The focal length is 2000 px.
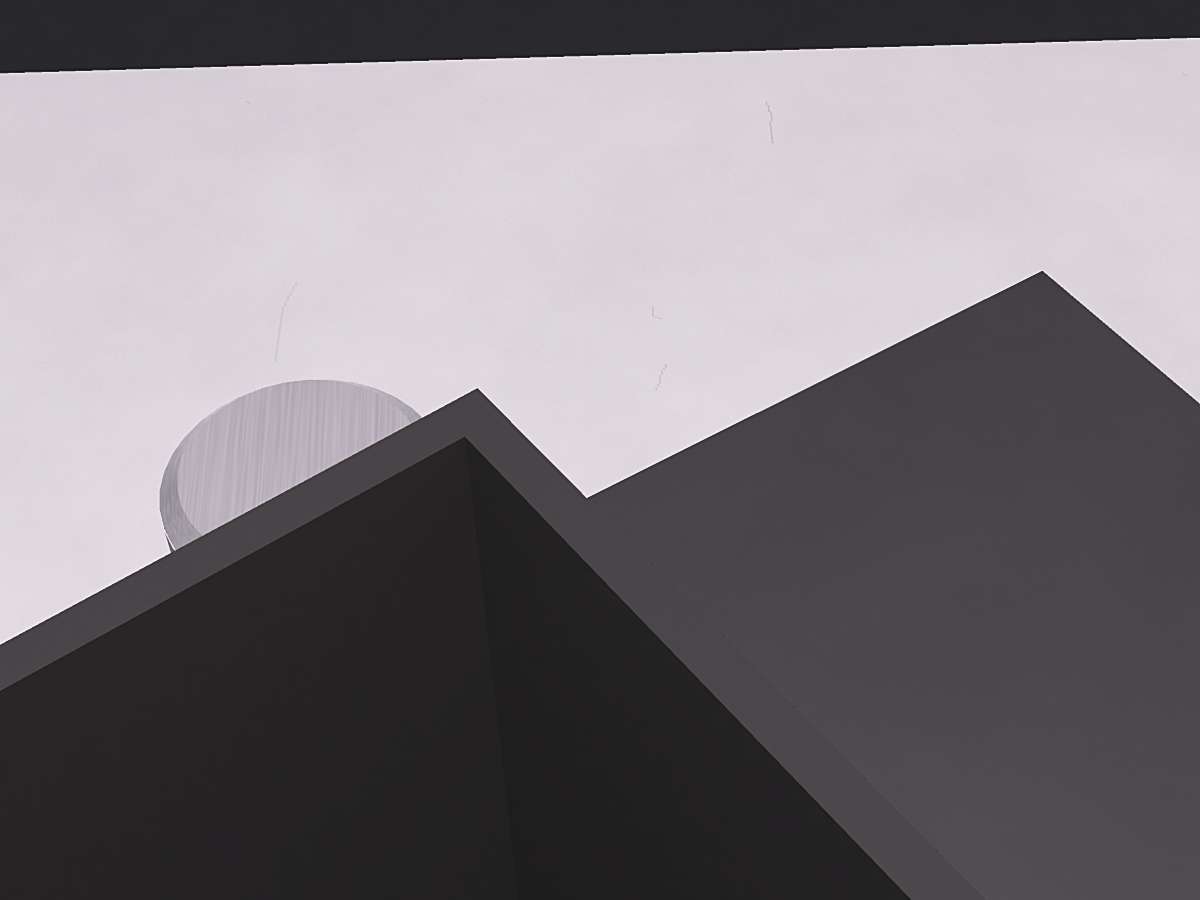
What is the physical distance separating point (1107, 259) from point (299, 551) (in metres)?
0.352

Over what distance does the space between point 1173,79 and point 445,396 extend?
0.881 ft

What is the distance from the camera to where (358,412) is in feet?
1.234

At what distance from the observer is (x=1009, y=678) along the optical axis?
44.4cm

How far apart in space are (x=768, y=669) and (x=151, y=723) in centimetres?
17.0

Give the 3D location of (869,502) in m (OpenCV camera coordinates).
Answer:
(0.065, 0.013, 0.480)

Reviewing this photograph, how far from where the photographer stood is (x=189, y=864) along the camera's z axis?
1.138ft

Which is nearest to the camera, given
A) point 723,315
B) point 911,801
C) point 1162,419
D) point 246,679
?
point 246,679

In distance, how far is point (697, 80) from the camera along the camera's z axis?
0.659 meters

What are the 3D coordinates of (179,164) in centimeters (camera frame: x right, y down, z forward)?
(-13.4, -9.1, 63.7)

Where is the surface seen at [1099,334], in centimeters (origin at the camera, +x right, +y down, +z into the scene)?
(12.9, -3.0, 51.6)

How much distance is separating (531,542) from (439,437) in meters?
0.023

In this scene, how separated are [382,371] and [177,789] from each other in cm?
25.3

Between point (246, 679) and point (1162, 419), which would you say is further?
point (1162, 419)

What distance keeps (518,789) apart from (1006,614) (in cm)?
13.0

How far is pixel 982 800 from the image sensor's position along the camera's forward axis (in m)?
0.423

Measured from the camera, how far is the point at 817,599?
1.511 feet

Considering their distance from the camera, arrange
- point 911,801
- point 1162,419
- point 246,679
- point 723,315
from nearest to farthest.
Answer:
point 246,679 → point 911,801 → point 1162,419 → point 723,315

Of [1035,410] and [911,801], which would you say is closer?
[911,801]

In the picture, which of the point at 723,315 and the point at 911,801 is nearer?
the point at 911,801

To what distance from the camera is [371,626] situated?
33.8 cm

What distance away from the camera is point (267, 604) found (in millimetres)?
317

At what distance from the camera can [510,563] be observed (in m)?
0.333
